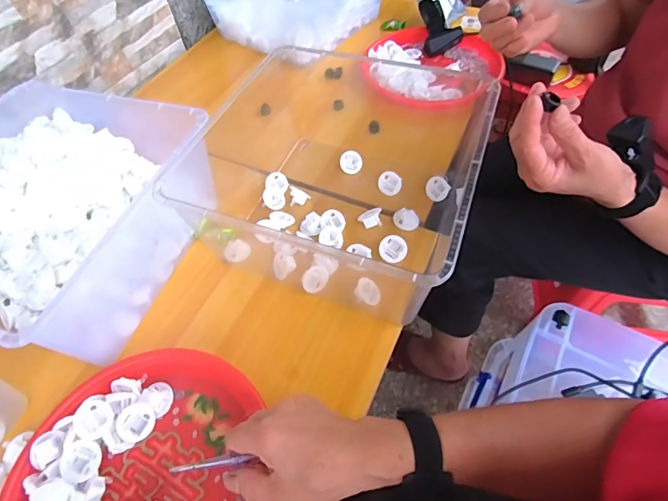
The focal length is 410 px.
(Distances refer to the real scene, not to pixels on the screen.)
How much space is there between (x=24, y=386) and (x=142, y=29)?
2.019 feet

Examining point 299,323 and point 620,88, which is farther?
point 620,88

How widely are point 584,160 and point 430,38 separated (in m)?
0.464

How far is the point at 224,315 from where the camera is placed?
488 millimetres

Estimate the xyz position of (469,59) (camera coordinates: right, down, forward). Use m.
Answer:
(0.244, -0.345, 0.708)

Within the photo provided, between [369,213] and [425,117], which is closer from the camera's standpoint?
[369,213]

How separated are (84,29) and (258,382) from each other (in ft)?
2.059

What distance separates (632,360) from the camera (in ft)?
2.273

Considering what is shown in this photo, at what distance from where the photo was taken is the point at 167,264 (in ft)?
1.644

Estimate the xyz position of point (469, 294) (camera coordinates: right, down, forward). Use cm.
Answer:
(20.5, 6.3, 62.4)

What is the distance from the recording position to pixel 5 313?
1.591ft

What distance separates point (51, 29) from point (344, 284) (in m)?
0.594

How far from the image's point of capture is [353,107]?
65.8 centimetres

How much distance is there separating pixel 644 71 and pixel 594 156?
24.7 cm

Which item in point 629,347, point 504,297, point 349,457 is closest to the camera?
point 349,457

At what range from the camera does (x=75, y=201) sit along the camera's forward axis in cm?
50.0

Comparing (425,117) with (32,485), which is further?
(425,117)

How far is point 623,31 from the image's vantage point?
55.6 centimetres

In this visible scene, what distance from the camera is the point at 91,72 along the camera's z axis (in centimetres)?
66.9

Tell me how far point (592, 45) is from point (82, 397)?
755 millimetres

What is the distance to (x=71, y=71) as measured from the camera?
0.644 meters

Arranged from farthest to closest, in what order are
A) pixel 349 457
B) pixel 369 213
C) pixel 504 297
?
pixel 504 297 → pixel 369 213 → pixel 349 457

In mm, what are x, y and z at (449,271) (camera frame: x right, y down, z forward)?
(92, 16, 328)
